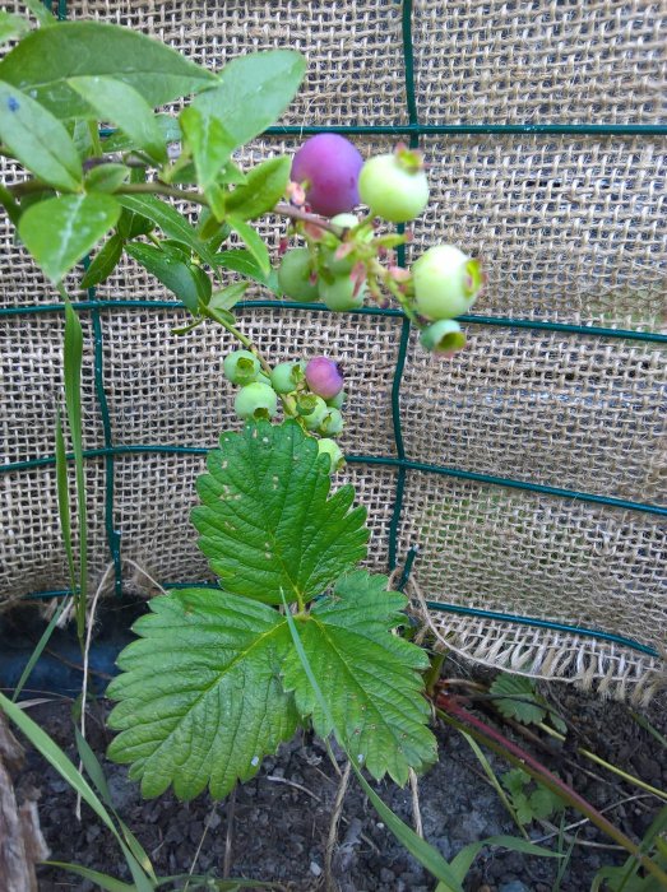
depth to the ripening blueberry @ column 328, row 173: 23.6cm
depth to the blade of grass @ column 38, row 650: 36.6cm
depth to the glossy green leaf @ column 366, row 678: 33.7cm
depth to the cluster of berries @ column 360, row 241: 22.5cm
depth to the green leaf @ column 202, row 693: 33.4cm
